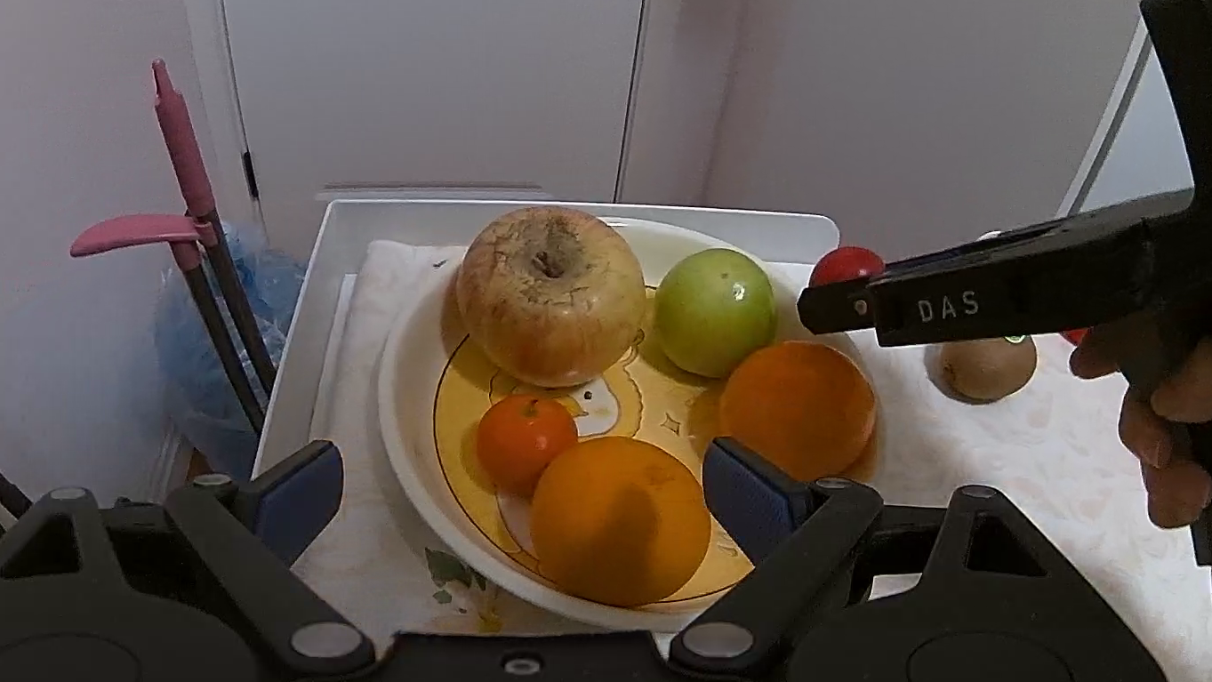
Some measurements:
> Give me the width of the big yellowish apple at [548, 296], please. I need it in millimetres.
68 millimetres
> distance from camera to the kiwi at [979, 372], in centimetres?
25.8 centimetres
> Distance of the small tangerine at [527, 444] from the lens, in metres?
0.212 metres
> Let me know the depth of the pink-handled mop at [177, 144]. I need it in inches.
15.2 inches
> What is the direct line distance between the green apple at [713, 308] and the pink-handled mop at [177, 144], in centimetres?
34.6 centimetres
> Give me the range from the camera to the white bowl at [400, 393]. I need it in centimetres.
22.8 centimetres
